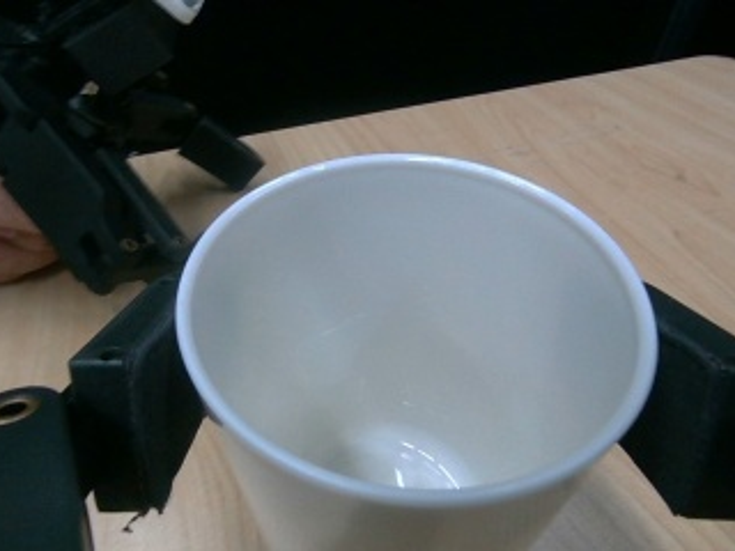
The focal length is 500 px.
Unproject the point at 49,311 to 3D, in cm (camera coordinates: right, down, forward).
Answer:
(-13.7, 1.5, 20.7)

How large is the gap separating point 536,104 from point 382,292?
31.5 centimetres

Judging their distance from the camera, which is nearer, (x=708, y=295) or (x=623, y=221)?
(x=708, y=295)

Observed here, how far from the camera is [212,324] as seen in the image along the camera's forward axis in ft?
0.25

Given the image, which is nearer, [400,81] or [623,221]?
[623,221]

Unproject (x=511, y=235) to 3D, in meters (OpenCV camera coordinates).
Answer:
(0.026, -0.007, 0.092)

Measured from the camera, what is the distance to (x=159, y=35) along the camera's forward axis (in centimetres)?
15.8

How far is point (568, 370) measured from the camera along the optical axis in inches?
3.42

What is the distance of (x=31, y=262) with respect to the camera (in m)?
0.21

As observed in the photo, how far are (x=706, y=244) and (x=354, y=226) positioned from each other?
233 mm

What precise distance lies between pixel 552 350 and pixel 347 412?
0.06 meters

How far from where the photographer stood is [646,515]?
156mm

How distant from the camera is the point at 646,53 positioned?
3.971ft

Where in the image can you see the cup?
(421, 345)

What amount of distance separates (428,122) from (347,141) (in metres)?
0.06

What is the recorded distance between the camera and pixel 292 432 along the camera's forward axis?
0.380ft

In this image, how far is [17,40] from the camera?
15.1 cm

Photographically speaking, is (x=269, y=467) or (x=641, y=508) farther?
(x=641, y=508)
